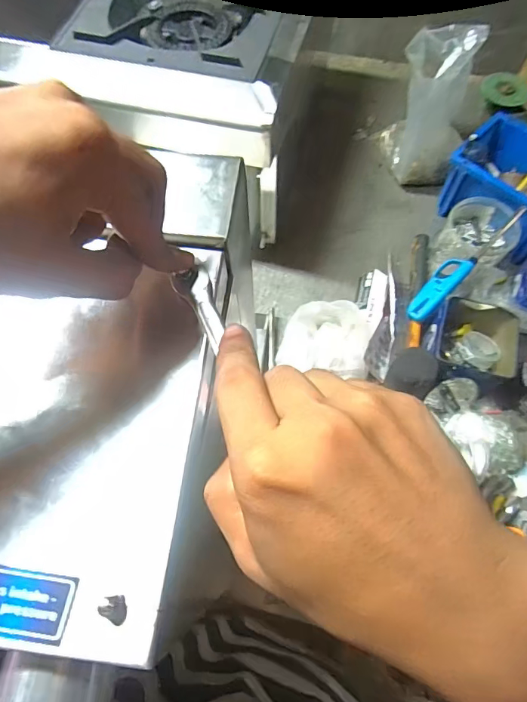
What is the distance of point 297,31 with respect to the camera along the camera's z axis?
0.624 m

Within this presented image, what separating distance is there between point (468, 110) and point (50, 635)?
43.17 inches

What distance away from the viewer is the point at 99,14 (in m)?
0.644

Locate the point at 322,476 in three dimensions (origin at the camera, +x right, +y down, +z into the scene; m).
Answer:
(0.019, 0.039, 0.138)

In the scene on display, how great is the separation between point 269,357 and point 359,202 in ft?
1.307

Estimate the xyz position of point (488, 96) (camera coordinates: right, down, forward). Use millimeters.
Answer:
(465, -527, 912)

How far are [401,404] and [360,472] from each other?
0.036 meters

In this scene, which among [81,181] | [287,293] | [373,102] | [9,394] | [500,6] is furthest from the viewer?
[500,6]

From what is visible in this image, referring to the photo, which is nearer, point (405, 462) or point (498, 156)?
point (405, 462)

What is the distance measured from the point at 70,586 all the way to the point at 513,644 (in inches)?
6.45

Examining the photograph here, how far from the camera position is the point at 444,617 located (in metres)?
0.136

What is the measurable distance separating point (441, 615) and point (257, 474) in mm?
71

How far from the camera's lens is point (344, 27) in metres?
1.855

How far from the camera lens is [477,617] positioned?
13.6 centimetres

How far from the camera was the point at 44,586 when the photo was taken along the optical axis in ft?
0.598

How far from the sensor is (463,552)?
14.0 centimetres

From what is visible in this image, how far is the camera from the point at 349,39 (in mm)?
1858

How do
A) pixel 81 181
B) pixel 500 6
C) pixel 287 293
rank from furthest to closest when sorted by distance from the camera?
pixel 500 6, pixel 287 293, pixel 81 181

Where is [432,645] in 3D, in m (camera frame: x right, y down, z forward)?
(0.052, 0.091, 0.136)

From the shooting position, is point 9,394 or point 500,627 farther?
point 9,394

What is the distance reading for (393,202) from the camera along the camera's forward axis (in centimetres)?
89.0

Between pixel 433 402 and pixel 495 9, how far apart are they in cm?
165.3

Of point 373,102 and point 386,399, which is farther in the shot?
point 373,102
